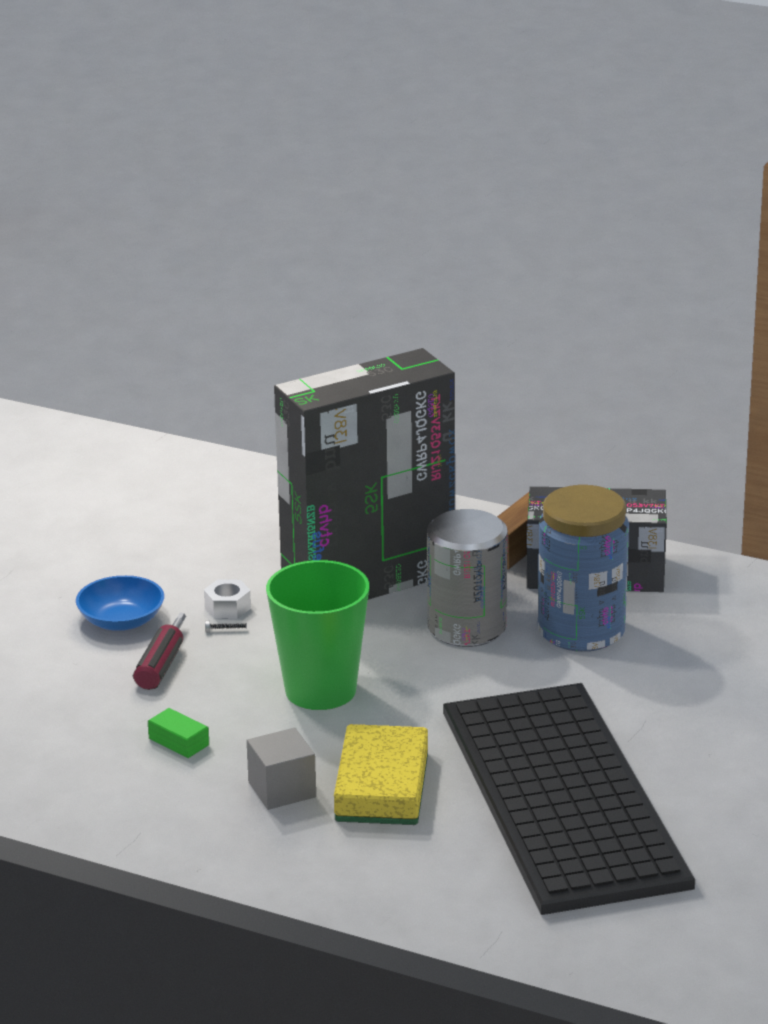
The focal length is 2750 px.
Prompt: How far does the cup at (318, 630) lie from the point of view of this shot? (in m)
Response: Approximately 2.41 m

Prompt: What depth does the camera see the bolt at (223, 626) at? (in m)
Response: Approximately 2.58 m

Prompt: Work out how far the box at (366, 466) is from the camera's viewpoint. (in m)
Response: Approximately 2.55 m

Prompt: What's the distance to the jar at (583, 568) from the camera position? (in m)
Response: Approximately 2.49 m

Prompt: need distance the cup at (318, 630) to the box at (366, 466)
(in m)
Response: Approximately 0.21 m

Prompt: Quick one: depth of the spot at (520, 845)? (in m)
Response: Approximately 2.26 m

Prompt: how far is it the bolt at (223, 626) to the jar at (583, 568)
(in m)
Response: Approximately 0.35 m

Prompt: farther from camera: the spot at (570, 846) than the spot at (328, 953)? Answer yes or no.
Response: Yes

